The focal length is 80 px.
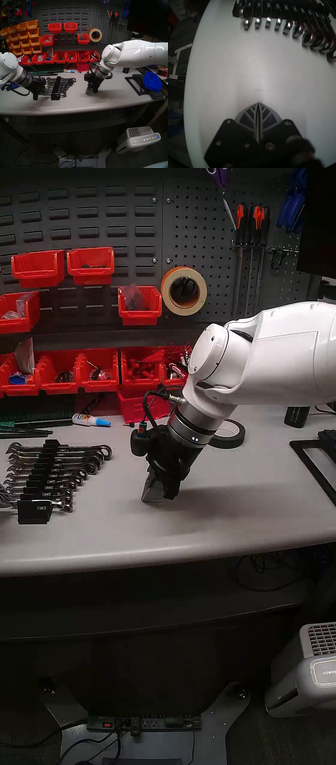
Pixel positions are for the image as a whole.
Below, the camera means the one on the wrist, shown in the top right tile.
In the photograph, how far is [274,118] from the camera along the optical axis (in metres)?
0.081

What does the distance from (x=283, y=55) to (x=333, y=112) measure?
0.430ft

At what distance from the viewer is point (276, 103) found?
0.119 meters

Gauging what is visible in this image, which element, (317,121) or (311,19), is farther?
(311,19)

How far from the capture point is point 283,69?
130mm

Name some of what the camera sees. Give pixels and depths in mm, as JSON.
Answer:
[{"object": "rack", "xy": [296, 15], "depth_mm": 138}]

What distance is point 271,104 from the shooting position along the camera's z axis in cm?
11.9

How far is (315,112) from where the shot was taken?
0.113 m

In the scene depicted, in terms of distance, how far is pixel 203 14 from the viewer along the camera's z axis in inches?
6.66

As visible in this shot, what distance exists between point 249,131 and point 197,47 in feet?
0.551

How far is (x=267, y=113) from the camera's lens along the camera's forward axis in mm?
89

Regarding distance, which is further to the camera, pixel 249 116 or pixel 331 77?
pixel 331 77

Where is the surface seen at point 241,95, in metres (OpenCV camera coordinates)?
(-0.016, 0.018, 0.123)

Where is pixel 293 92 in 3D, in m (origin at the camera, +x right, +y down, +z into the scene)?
(0.064, 0.013, 0.121)

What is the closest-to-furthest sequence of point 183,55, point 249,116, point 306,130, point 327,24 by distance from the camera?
1. point 249,116
2. point 306,130
3. point 327,24
4. point 183,55

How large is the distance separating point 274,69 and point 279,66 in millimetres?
10

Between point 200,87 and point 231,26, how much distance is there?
0.429 feet

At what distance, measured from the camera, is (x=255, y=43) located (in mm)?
142
